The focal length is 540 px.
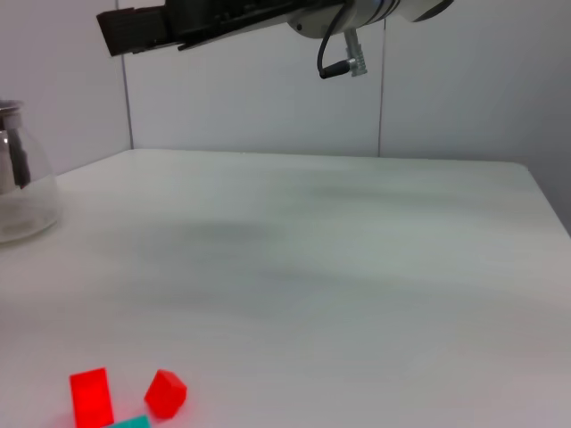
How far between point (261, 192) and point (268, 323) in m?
0.30

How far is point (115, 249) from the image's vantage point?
0.46m

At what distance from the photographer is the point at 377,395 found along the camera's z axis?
0.27 meters

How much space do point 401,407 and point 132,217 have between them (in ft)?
1.19

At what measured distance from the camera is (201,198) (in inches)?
23.81

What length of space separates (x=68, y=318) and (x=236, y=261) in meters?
0.13

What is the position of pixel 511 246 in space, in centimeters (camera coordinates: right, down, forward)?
(19.1, 2.3, 45.1)

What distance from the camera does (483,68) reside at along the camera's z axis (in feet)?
2.44

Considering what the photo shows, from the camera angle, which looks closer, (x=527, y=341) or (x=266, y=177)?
(x=527, y=341)

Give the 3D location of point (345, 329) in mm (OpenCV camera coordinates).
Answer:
(40, 68, 330)

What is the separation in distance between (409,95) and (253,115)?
23.0 centimetres

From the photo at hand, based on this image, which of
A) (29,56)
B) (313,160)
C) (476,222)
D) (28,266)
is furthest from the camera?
(313,160)

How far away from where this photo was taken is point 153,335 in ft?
1.08

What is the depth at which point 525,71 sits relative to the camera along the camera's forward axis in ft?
2.41

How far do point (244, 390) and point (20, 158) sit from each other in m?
0.33

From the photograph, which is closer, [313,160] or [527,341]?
[527,341]

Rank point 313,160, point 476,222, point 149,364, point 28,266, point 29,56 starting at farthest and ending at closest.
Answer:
point 313,160 → point 29,56 → point 476,222 → point 28,266 → point 149,364

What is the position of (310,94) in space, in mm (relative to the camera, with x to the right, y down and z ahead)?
(44, -181, 799)

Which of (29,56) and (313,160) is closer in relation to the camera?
(29,56)

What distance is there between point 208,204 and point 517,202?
32.2cm

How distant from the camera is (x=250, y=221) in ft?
1.72

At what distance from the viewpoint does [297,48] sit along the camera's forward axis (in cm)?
78.0

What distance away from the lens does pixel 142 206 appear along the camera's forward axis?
1.903 ft
